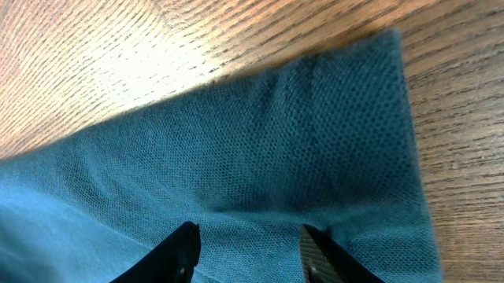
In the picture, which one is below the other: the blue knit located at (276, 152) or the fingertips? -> the fingertips
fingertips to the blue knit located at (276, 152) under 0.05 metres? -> yes
